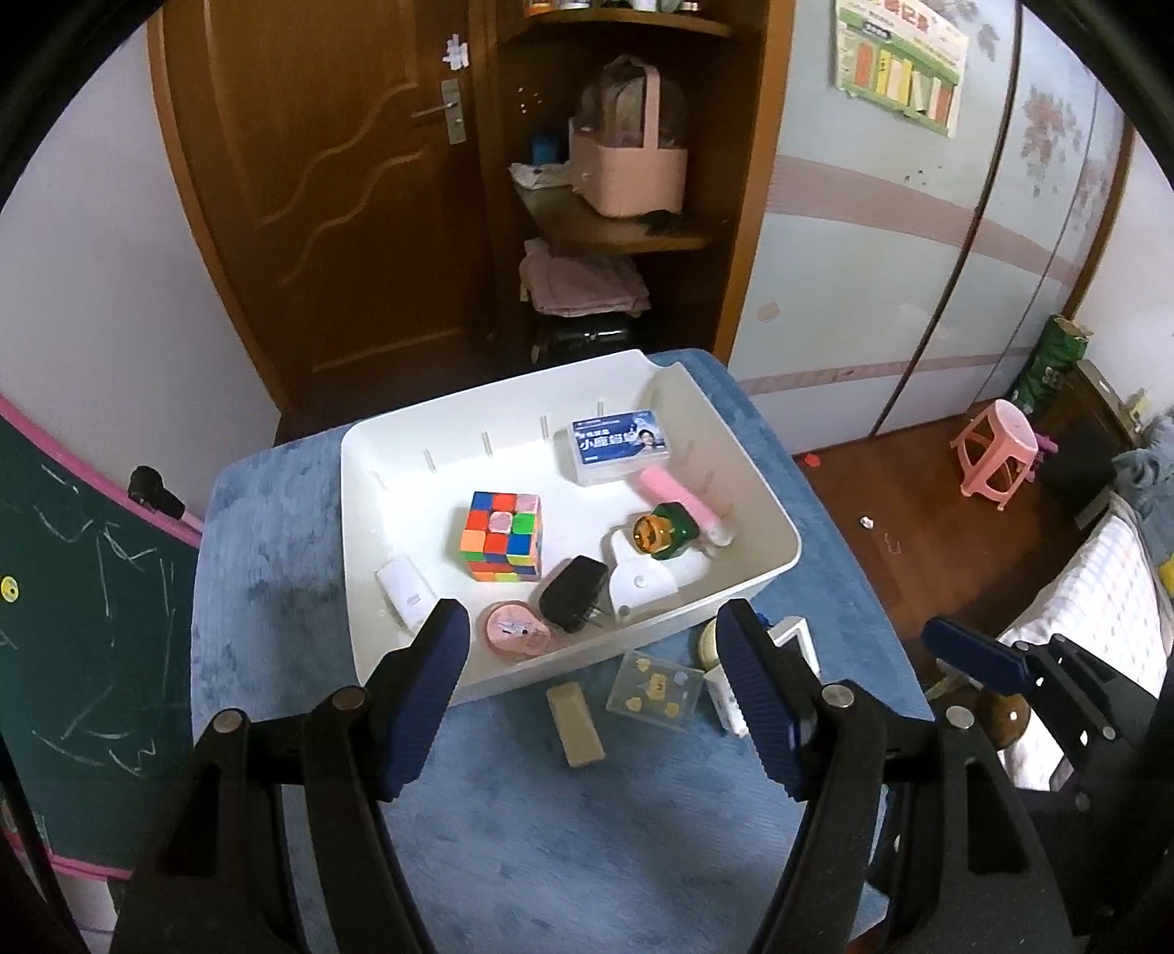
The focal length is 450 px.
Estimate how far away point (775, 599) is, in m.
0.36
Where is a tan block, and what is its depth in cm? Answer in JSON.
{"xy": [573, 723], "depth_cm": 26.9}
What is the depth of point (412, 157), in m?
0.86
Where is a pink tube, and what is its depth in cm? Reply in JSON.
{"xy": [680, 492], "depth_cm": 38.8}
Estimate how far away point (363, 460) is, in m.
0.37
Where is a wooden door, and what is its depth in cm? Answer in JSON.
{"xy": [330, 184], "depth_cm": 83.0}
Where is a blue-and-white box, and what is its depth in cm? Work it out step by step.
Position in the image: (621, 445)
Edges: (572, 454), (665, 437)
Span in pixels = sqrt((665 - 572)^2 + (454 - 437)^2) = 95 px
Actual span ≈ 8.8 cm
Distance = focal length * actual span / span in pixels = 450 * 8.8 / 95 = 41.7 cm
